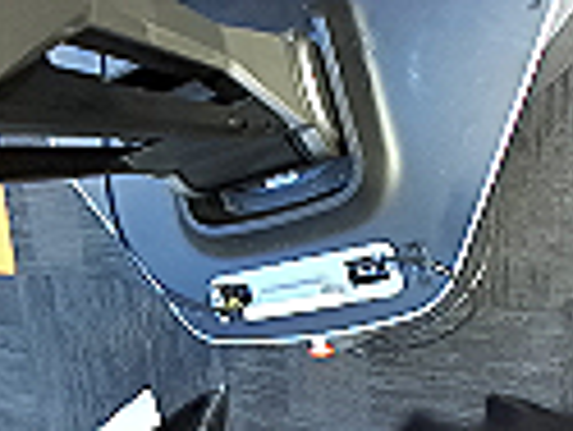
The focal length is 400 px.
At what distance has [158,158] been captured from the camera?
34.5 cm

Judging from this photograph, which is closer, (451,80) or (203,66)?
(203,66)

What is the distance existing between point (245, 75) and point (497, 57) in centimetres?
24.3

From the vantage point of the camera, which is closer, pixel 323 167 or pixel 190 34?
pixel 190 34

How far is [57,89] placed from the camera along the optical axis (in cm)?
17.4

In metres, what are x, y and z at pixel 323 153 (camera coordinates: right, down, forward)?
(0.036, -0.061, 0.397)

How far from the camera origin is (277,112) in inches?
13.06

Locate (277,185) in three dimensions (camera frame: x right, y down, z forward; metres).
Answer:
(-0.011, -0.037, 0.495)

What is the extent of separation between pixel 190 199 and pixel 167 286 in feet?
0.419

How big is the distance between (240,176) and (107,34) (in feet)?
0.786

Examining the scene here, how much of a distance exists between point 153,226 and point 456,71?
15.47 inches

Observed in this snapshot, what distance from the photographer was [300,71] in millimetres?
363

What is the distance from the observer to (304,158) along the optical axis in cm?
40.5

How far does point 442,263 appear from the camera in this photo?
0.395 m

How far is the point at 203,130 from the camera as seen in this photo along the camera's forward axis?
26.3 centimetres

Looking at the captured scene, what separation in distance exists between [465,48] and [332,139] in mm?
153

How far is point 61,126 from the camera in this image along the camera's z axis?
0.181 m

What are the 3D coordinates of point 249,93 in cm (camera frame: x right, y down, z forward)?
(-2.8, -9.4, 31.2)

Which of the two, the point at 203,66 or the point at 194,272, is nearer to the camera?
the point at 203,66

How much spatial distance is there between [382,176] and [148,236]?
30.7 centimetres

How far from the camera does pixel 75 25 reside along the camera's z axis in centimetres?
17.7
